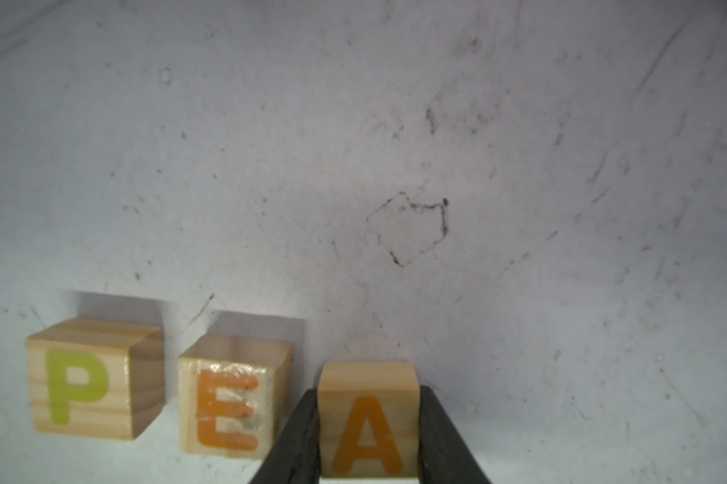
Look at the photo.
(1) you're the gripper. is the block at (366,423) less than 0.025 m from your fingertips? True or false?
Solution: true
